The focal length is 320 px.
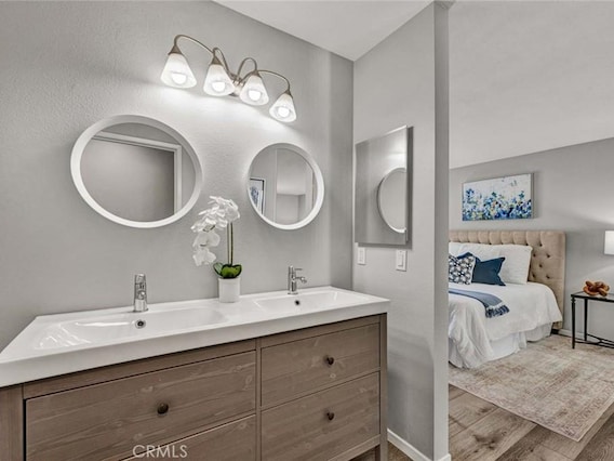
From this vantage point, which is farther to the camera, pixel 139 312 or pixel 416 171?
pixel 416 171

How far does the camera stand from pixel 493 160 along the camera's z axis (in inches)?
186

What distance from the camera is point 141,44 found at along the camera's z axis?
1.52 m

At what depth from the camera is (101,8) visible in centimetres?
144

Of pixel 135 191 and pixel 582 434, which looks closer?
pixel 135 191

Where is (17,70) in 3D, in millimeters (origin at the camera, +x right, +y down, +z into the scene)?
(-1158, -639, 1277)

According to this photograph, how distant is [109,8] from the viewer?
1457 mm

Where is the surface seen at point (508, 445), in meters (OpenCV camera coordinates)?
(1.17, 1.25, 1.89)

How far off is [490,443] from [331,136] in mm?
2093

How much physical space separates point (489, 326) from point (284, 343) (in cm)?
251

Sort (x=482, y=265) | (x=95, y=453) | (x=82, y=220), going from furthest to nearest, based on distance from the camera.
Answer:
(x=482, y=265) > (x=82, y=220) > (x=95, y=453)

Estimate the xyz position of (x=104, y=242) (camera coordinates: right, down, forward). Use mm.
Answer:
(-902, 55, 1424)

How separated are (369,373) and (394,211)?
0.90 meters

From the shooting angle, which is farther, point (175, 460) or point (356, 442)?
point (356, 442)

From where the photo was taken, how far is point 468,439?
6.36 feet

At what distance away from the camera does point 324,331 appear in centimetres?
144

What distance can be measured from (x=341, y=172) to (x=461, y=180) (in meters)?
3.70

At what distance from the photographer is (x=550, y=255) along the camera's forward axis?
4000mm

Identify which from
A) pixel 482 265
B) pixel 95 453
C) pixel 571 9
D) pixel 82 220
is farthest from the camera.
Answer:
pixel 482 265

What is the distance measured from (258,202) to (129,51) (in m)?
0.95

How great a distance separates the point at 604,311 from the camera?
3720mm

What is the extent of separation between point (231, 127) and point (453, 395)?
8.09 feet

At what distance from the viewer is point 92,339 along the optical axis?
1251 millimetres
